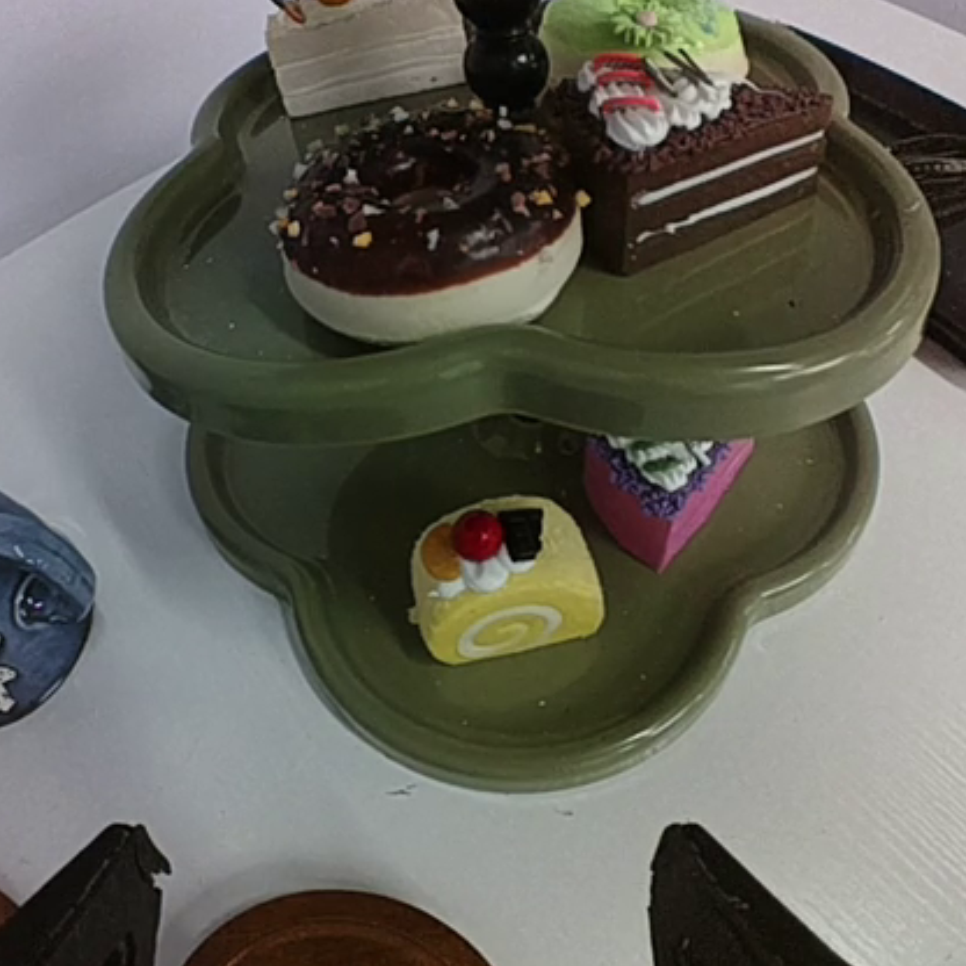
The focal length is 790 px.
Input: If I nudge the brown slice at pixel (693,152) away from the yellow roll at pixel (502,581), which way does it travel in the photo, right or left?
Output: Right
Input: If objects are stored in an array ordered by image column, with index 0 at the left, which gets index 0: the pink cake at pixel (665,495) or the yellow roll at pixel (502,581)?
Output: The yellow roll
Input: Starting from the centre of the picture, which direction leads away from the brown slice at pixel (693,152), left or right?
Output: Left
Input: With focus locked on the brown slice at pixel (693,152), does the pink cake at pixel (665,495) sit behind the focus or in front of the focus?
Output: Behind the focus
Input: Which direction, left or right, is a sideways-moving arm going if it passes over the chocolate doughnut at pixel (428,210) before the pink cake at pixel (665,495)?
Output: Right
